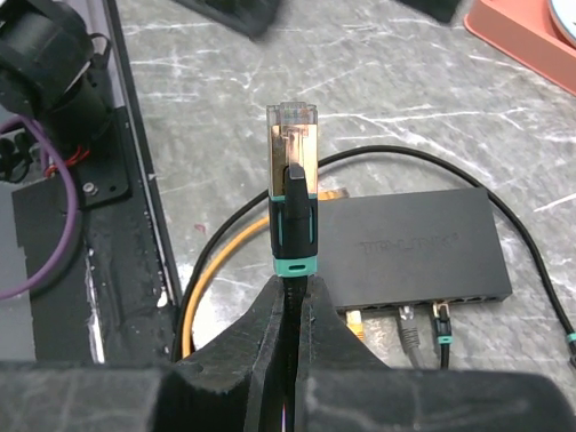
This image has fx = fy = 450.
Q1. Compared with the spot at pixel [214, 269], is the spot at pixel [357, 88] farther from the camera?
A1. Yes.

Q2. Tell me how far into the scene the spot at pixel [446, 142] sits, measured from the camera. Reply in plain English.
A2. Along the camera's viewing axis, the spot at pixel [446, 142] is 17.6 inches out.

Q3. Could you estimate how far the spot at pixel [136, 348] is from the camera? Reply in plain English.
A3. The spot at pixel [136, 348] appears at a camera distance of 15.2 inches.

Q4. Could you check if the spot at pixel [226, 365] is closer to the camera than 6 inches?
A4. Yes.

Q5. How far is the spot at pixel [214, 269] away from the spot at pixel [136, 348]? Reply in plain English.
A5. The spot at pixel [136, 348] lies at a distance from the spot at pixel [214, 269] of about 3.7 inches.

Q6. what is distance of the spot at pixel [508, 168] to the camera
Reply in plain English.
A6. Judging by eye, the spot at pixel [508, 168] is 16.9 inches from the camera.

